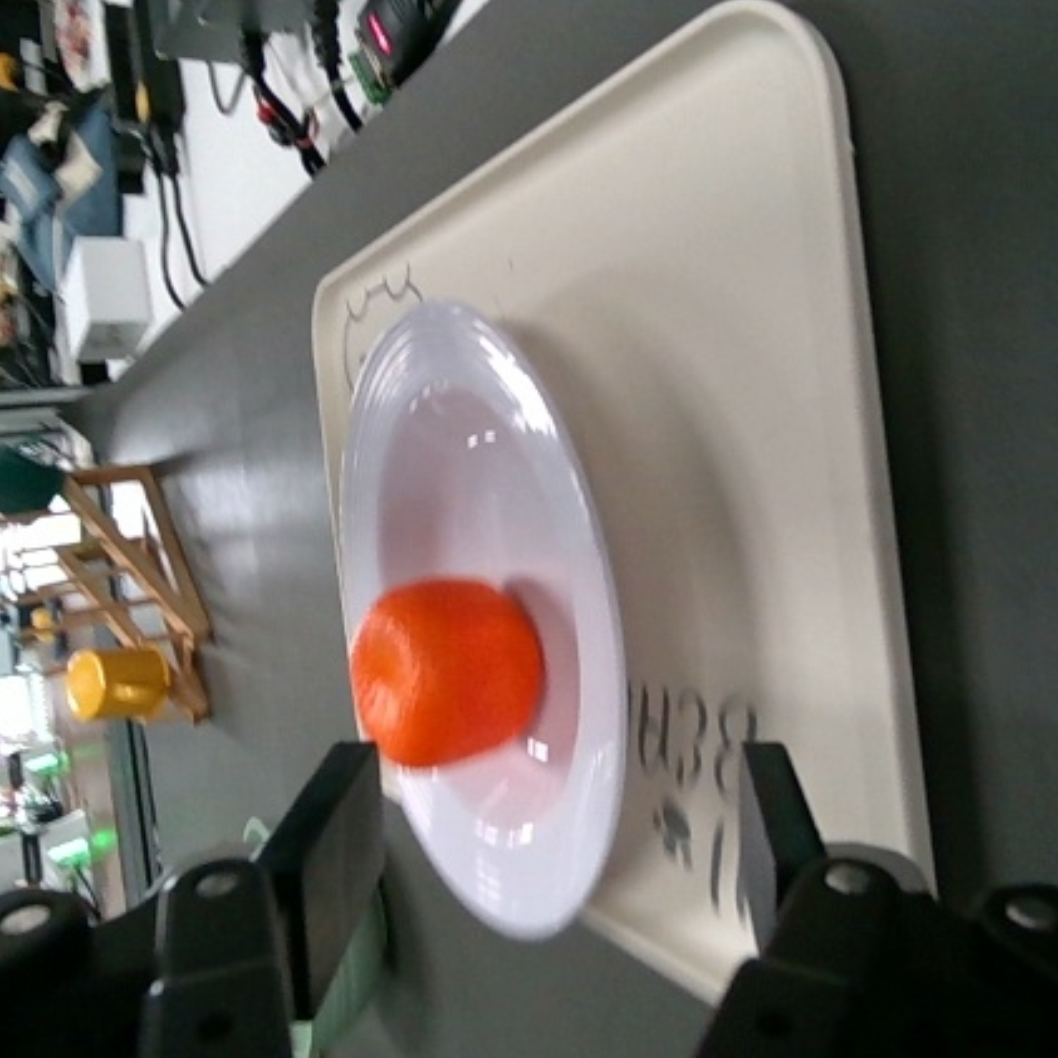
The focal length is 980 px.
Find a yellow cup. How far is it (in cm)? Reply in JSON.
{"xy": [116, 682], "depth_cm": 92.5}
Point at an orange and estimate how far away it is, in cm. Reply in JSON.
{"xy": [446, 667], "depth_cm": 33.4}
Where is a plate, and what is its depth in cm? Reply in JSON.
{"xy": [461, 473], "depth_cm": 40.8}
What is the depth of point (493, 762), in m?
0.374
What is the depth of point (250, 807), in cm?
82.4
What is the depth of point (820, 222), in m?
0.232
